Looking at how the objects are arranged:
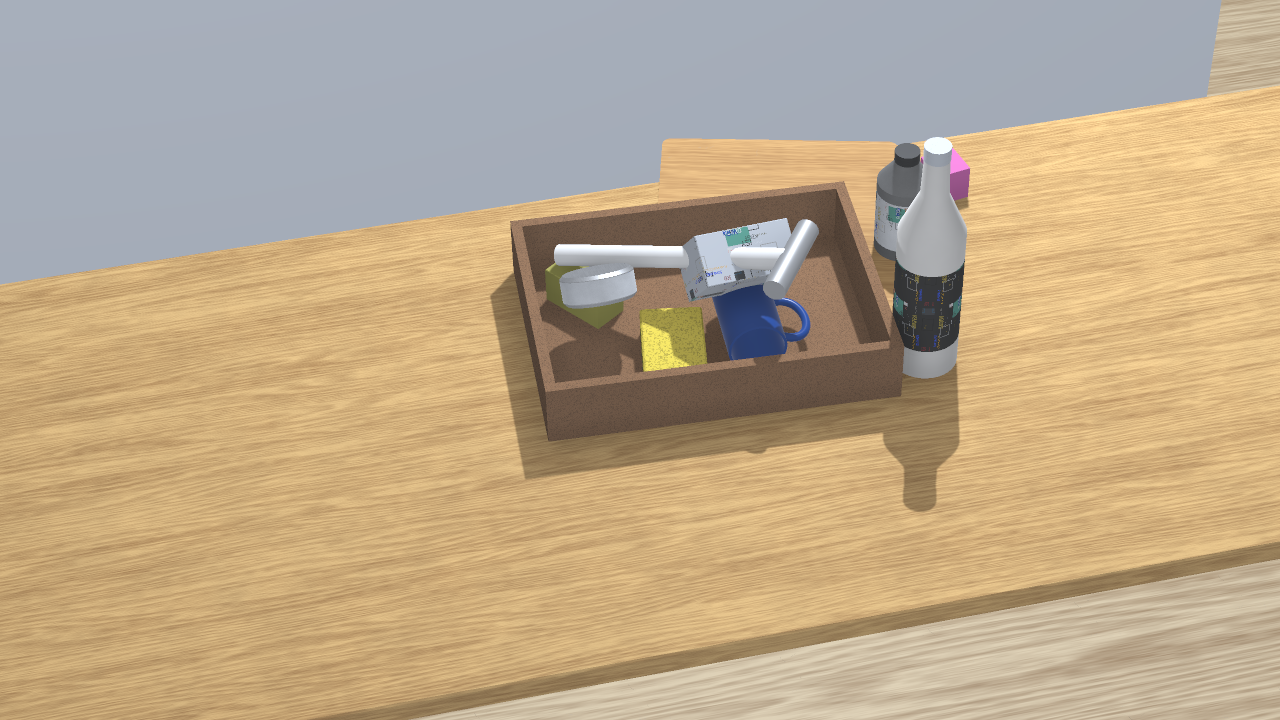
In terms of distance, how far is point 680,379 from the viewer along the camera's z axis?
9.398 feet

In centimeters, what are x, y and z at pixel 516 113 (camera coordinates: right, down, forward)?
(-16.9, -33.7, 357.2)

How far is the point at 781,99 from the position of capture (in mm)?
3658

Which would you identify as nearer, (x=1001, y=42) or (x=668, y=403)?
(x=668, y=403)

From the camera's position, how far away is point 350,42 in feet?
11.272

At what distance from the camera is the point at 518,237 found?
304.1cm

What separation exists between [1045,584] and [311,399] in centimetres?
84.8

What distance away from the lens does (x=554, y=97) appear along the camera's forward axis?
140.48 inches

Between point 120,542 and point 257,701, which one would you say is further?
point 120,542

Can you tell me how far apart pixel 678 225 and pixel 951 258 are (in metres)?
0.387

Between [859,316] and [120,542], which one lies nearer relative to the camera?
[120,542]

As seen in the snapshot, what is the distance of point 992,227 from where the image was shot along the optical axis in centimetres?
316.0

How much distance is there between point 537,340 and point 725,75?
2.713 ft

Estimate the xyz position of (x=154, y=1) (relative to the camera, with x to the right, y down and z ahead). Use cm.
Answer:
(-61.8, -45.6, 332.9)

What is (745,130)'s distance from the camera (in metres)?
3.680

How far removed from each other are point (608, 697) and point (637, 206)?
39.79 inches

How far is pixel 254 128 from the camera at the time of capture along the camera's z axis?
11.455ft
